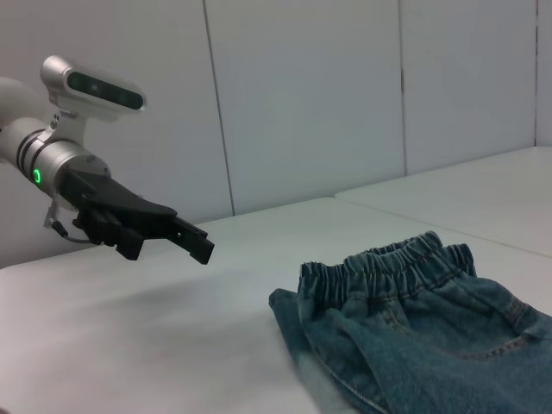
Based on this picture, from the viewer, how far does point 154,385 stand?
43.2 centimetres

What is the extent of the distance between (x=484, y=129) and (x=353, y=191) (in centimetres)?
33.9

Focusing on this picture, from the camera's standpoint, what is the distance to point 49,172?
1.556ft

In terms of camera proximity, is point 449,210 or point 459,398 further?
point 449,210

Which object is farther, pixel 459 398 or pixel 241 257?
pixel 241 257

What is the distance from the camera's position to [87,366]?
0.484 m

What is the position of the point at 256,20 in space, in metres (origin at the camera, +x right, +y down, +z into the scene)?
(-0.040, -0.305, 0.851)

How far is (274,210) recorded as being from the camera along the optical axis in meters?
0.938

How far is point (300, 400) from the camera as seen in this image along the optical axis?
38.7 cm

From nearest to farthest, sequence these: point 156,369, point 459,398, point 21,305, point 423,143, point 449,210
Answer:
point 459,398, point 156,369, point 21,305, point 449,210, point 423,143

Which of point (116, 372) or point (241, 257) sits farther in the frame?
point (241, 257)

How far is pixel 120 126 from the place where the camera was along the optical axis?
0.810 metres

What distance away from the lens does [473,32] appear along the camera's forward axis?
103.5cm

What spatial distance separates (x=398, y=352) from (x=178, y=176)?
1.840 ft

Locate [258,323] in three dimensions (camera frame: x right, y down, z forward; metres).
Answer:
(-0.023, 0.113, 0.513)

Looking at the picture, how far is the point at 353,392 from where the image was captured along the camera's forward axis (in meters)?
0.389

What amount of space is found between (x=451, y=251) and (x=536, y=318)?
9.4 centimetres

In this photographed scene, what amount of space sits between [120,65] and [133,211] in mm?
423

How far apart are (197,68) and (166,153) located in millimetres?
145

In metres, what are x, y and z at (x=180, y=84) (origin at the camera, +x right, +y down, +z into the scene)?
(-0.159, -0.195, 0.829)

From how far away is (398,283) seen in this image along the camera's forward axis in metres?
0.476

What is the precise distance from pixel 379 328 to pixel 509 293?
0.117 meters

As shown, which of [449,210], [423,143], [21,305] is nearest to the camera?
[21,305]
